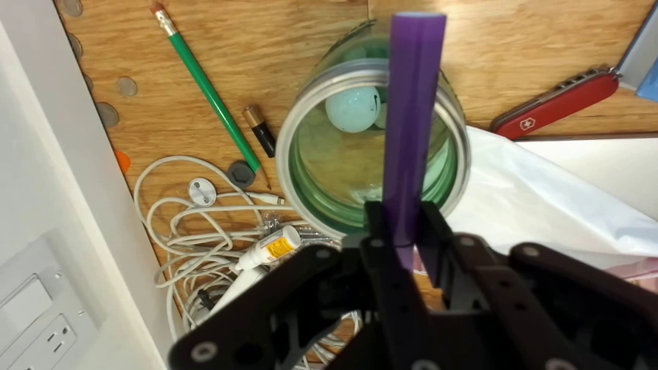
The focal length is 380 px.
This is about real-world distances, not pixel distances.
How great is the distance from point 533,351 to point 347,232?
11.9 cm

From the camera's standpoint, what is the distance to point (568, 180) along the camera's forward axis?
30.8 centimetres

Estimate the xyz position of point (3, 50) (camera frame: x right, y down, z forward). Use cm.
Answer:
(-24.0, -10.1, 27.6)

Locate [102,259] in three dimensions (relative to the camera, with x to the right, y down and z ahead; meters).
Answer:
(-0.225, 0.071, 0.370)

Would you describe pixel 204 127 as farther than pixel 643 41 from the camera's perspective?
Yes

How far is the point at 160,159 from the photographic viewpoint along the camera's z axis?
37.5 centimetres

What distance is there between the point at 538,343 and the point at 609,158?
0.300 m

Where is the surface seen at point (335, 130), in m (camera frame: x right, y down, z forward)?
(0.004, -0.047, 0.310)

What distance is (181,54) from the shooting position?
0.314m

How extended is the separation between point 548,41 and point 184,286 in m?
0.427

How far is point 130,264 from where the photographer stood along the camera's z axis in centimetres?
39.7

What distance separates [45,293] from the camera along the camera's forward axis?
1.008 ft

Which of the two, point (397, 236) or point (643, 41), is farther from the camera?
point (643, 41)

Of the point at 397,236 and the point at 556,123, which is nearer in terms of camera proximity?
the point at 397,236

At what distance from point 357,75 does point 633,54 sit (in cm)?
24.6

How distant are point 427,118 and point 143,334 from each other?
42.1cm

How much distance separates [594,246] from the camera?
0.308 meters

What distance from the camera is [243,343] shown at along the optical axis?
0.279ft

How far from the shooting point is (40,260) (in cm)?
30.6

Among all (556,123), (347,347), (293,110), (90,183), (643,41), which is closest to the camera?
(347,347)

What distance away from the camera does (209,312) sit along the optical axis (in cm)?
42.2

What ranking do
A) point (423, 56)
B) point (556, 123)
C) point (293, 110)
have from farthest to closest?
point (556, 123) → point (293, 110) → point (423, 56)

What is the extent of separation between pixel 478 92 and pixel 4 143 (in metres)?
0.366
